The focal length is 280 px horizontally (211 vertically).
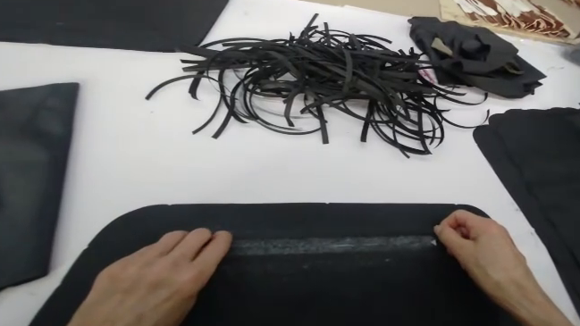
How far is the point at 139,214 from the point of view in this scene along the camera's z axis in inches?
15.29

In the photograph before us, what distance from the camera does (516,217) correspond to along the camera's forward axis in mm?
344

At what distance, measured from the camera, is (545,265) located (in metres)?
0.32

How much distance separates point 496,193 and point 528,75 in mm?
370

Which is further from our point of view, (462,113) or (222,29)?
(222,29)

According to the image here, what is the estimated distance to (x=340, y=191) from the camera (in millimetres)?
379

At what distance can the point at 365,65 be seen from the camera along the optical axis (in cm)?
40.0

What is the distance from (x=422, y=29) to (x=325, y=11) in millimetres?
259

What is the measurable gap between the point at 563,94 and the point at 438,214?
0.53 metres

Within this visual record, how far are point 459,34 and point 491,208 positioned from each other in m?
0.56

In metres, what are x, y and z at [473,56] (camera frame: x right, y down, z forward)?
(0.400, -0.304, 0.489)

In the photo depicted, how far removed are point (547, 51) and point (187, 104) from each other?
91.3cm

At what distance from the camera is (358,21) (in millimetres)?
599

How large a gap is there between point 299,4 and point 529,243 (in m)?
0.79

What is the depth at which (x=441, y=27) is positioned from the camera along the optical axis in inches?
21.76

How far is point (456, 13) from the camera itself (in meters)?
0.64

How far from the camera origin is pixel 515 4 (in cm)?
62.4

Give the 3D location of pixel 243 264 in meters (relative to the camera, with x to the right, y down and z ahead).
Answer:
(-0.036, 0.125, 0.350)

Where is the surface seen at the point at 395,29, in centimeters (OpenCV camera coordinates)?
(24.8, -43.7, 58.4)
